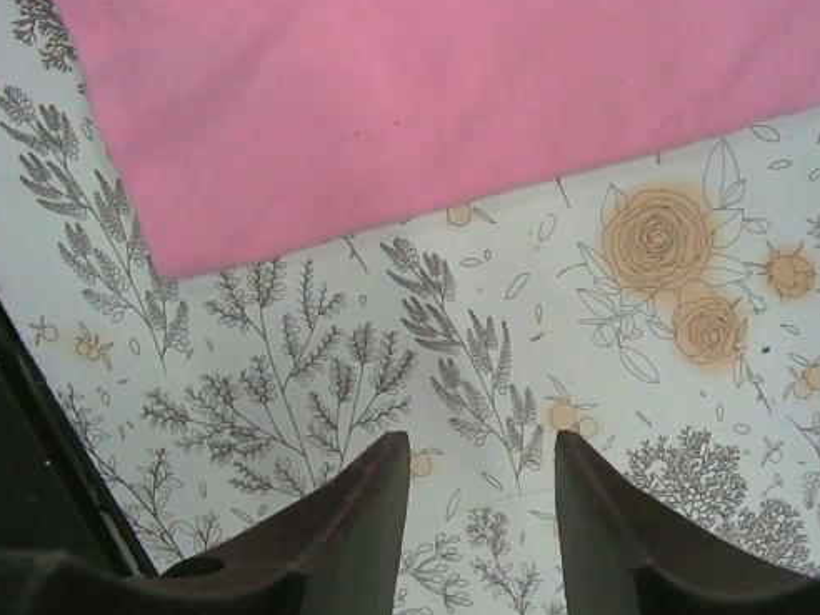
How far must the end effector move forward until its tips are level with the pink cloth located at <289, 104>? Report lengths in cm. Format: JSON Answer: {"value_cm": 13.8}
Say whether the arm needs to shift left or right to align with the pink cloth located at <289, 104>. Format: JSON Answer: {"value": "left"}
